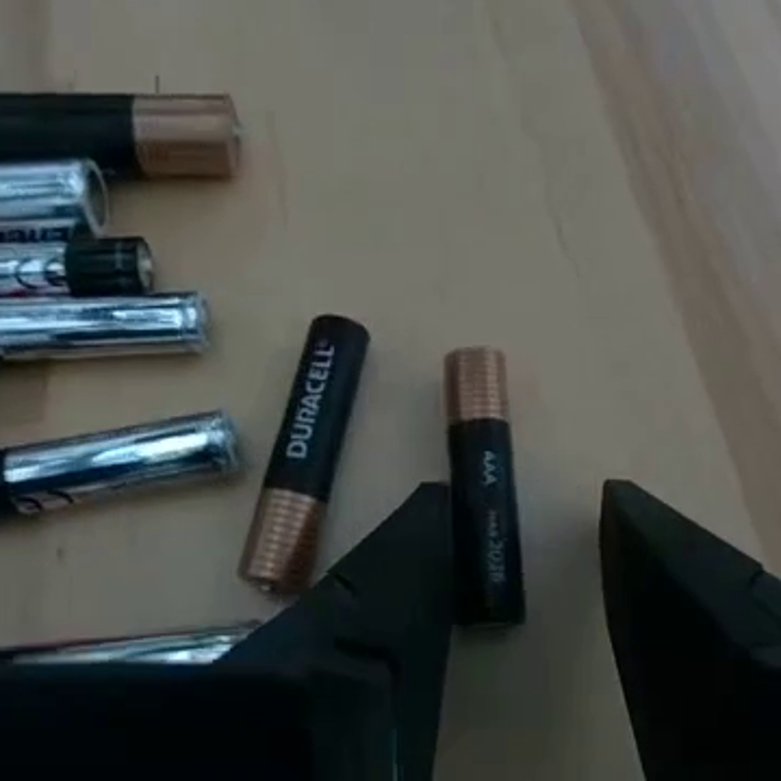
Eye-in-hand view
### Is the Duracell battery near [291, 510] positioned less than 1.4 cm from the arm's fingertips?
no

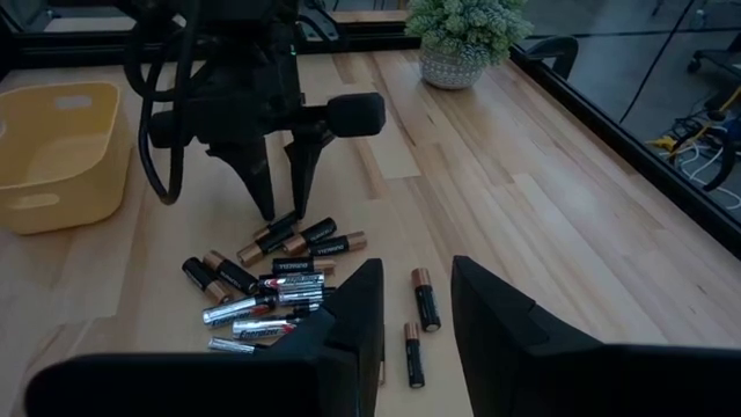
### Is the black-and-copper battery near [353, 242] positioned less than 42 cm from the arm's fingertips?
yes

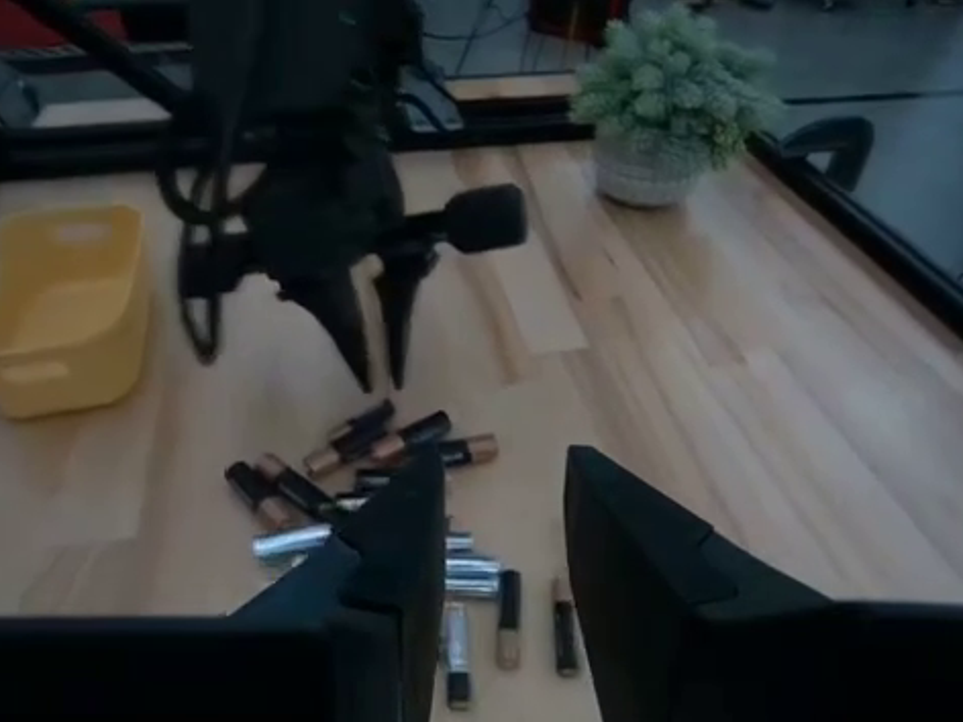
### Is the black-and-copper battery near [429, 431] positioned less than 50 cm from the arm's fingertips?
yes

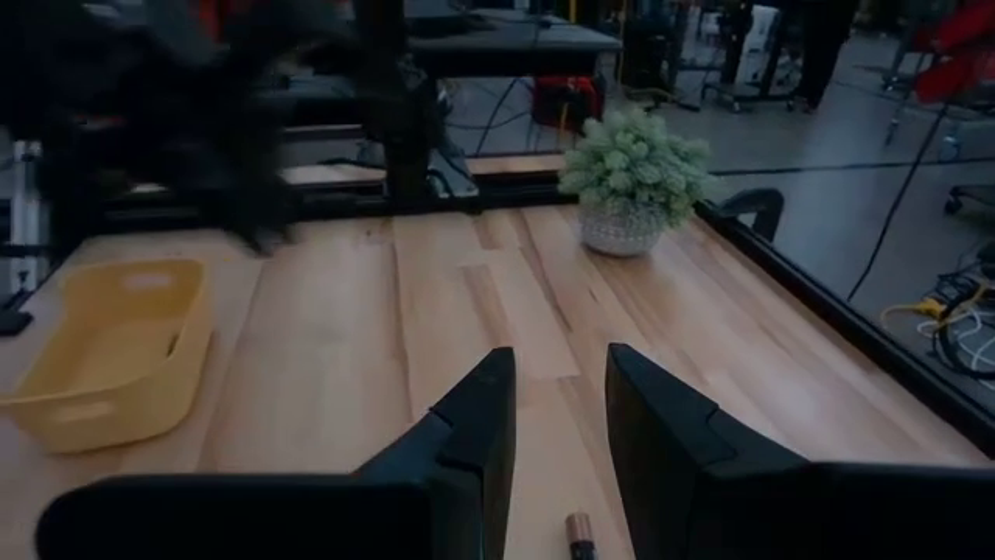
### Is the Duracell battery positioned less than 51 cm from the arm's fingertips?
yes

